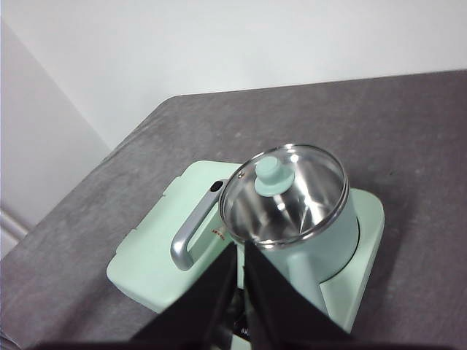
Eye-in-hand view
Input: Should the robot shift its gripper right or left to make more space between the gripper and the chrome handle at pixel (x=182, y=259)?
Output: right
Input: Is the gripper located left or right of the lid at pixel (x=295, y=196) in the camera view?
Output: left
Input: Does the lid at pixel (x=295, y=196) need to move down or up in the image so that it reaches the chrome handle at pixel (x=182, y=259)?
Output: down
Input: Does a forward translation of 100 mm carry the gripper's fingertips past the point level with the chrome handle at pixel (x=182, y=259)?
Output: no
